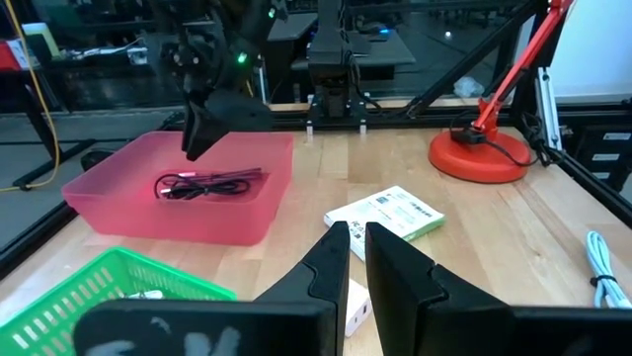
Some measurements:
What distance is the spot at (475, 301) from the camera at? 5.6 cm
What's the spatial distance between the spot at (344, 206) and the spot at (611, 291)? 28.1 cm
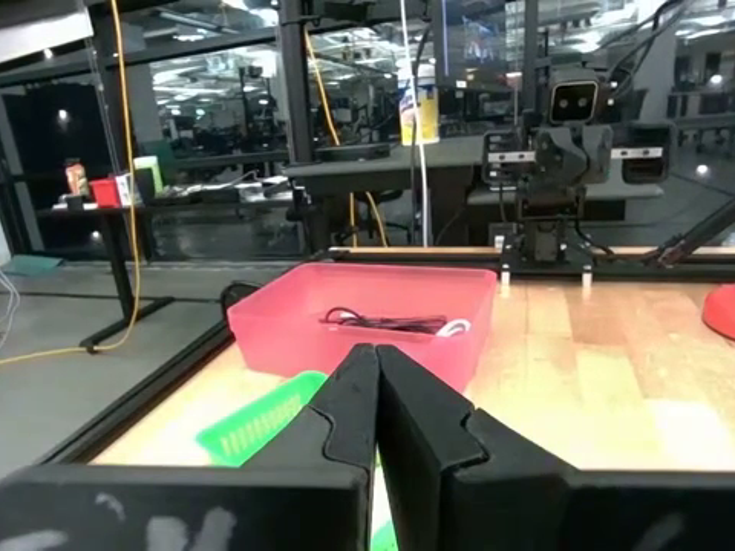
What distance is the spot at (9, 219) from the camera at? 395.6 cm
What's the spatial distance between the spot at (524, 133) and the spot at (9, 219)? 468.0 cm
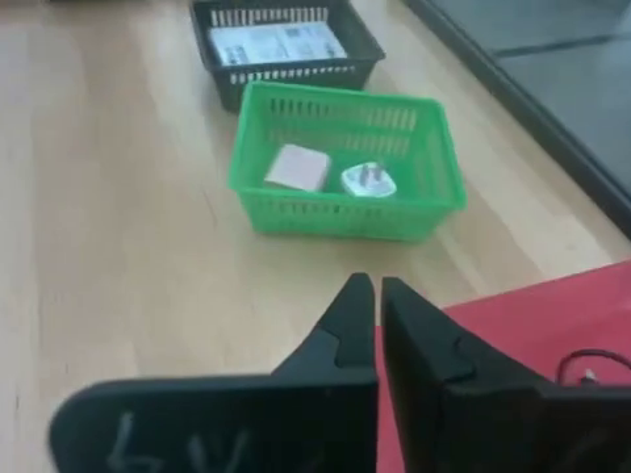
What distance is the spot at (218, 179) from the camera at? 33.9 cm
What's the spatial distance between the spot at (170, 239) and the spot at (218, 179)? 6.6 cm
